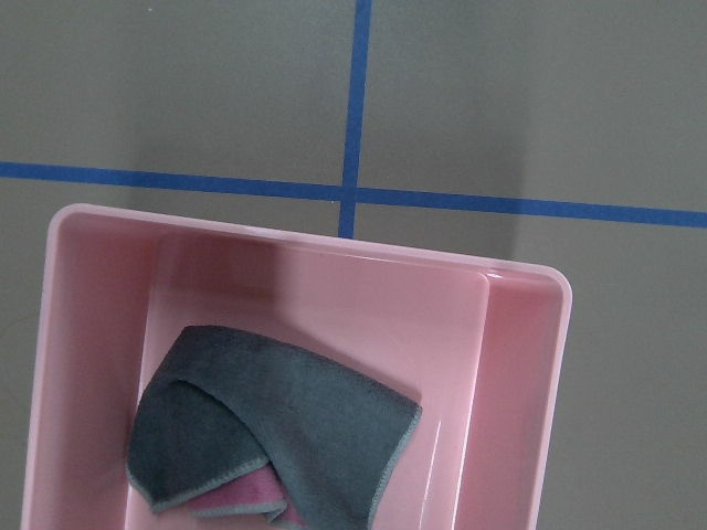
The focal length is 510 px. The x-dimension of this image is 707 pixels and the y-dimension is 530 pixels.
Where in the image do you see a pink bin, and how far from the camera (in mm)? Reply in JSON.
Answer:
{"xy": [520, 364], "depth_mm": 275}

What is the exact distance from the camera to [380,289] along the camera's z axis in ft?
1.101

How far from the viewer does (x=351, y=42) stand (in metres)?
0.329

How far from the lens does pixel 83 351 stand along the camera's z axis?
273 mm

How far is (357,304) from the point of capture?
337 mm

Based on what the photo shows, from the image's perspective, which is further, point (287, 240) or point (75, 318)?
point (75, 318)

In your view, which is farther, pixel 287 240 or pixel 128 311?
pixel 128 311

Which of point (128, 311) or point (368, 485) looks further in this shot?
point (368, 485)

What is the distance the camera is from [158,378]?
1.051 ft

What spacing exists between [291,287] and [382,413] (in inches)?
3.98

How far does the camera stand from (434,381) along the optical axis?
34.0 cm

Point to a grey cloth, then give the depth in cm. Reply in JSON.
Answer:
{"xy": [276, 425], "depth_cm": 31.2}

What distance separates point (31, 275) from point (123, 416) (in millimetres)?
113

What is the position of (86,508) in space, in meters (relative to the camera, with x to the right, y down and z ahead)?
(-0.158, 0.145, 0.300)

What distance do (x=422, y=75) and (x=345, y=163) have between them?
0.075m

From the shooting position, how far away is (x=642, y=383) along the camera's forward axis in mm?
341

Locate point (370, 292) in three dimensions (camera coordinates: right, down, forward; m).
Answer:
(0.010, 0.019, 0.336)

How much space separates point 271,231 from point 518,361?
152 millimetres

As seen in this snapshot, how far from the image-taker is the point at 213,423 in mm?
314
